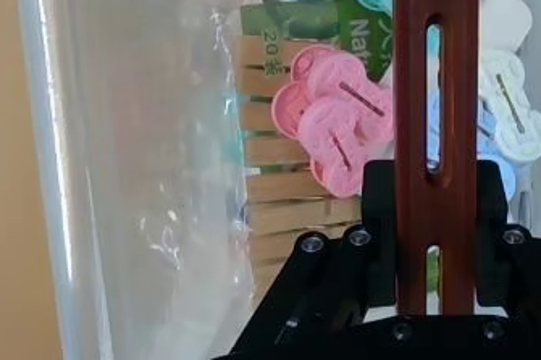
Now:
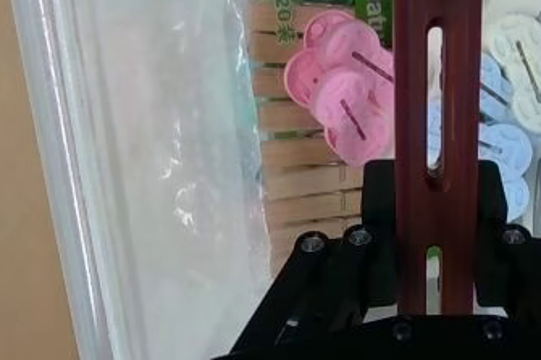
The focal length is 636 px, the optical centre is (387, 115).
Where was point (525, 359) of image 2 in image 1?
on the gripper
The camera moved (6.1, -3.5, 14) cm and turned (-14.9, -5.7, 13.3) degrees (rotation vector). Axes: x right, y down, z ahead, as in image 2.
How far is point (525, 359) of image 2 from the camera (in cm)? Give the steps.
Match in image 1: it moves with the camera, so can't triangulate
Depth by eye: about 11.6 cm
